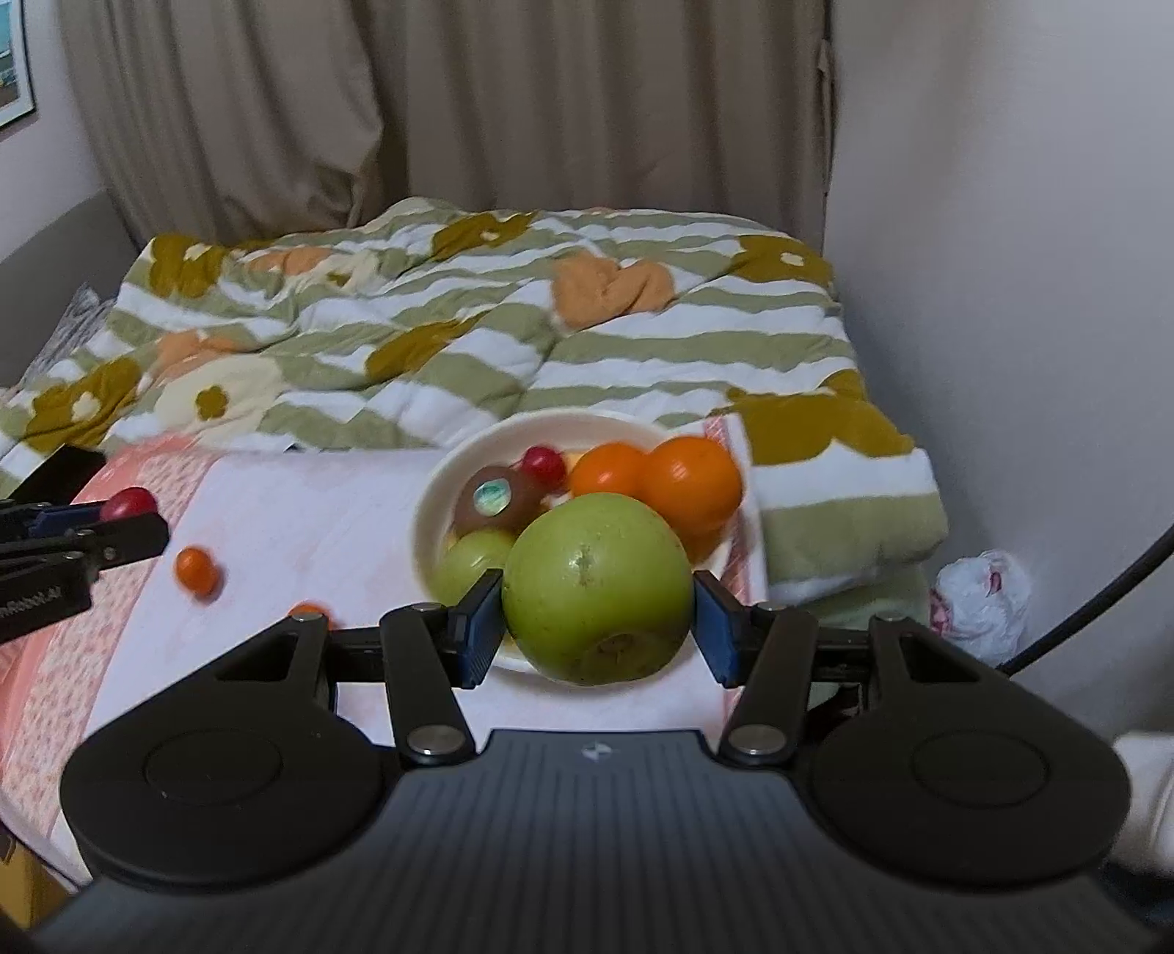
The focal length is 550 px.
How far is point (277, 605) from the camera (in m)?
0.33
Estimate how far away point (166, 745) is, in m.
0.04
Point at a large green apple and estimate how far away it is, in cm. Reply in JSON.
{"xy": [596, 591], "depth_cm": 11.3}
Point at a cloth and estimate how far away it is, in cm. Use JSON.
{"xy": [234, 120], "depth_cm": 102.6}
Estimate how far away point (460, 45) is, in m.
1.04
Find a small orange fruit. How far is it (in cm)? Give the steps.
Pixel: (690, 485)
Endpoints: (656, 448), (729, 517)
Apparent size = √((729 - 656)² + (517 - 448)²) = 100 px
Real size ≈ 5.8 cm
Depth = focal length × real size / apparent size = 550 × 5.8 / 100 = 31.9 cm
